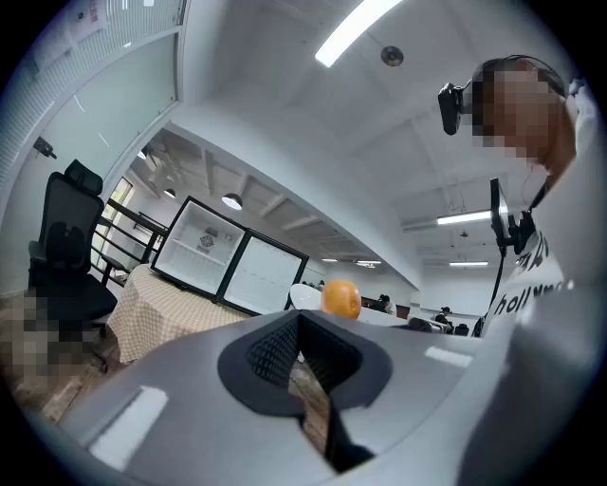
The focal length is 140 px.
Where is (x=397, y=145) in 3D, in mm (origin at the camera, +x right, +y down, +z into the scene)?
(1711, -1708, 1975)

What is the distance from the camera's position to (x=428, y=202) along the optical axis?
2624 millimetres

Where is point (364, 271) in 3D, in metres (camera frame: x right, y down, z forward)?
(2.745, 1.279, 5.861)

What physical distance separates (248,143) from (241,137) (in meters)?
0.137

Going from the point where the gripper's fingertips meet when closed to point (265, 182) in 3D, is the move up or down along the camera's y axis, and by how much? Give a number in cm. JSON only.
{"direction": "up", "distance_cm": 87.8}

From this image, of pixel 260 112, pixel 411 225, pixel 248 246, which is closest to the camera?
pixel 248 246

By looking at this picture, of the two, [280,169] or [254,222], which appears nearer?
[280,169]

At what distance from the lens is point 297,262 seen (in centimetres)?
85.8

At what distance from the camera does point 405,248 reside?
368.1 cm

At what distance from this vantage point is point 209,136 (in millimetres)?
1341

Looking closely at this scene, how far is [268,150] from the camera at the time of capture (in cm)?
176.6

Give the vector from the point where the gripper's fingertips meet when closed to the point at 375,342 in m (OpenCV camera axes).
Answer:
(0.029, -0.003, -0.051)

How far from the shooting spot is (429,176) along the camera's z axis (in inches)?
83.01

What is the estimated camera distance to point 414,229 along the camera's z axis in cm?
339.5

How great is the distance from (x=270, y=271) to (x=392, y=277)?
6.009 meters

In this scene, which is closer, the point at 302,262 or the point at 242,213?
the point at 302,262

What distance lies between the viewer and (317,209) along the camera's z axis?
82.97 inches

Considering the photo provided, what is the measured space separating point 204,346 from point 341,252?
6.171 metres

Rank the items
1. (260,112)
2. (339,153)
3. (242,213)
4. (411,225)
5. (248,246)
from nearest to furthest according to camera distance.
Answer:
(248,246), (260,112), (339,153), (411,225), (242,213)

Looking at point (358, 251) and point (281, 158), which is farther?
point (358, 251)

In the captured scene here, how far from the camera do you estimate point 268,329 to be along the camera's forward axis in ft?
0.243

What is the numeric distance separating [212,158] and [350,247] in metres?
5.639

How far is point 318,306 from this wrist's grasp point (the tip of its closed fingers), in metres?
0.093

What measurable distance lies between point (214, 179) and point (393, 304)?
6.837 metres

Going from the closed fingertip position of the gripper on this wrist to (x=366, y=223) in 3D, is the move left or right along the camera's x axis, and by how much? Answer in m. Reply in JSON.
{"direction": "right", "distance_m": 1.304}

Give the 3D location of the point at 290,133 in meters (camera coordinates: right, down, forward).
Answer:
(-0.173, -1.736, 1.967)

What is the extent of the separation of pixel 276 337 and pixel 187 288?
0.862 meters
